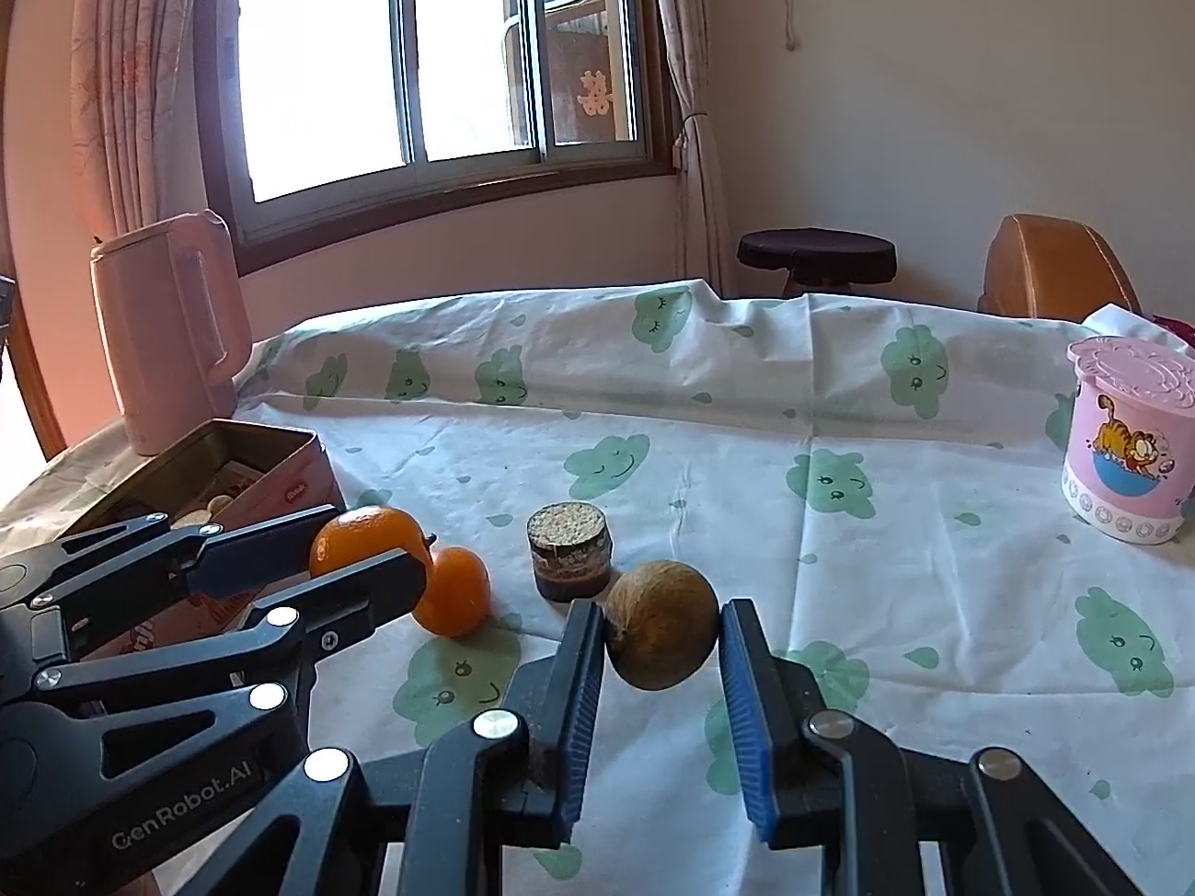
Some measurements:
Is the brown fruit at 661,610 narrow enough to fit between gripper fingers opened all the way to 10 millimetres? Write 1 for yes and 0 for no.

0

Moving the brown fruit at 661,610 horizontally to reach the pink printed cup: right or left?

Right.

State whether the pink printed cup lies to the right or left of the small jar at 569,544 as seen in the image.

Right.

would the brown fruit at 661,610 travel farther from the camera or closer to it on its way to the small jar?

Farther.

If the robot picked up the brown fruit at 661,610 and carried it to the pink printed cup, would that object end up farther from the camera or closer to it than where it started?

Farther.

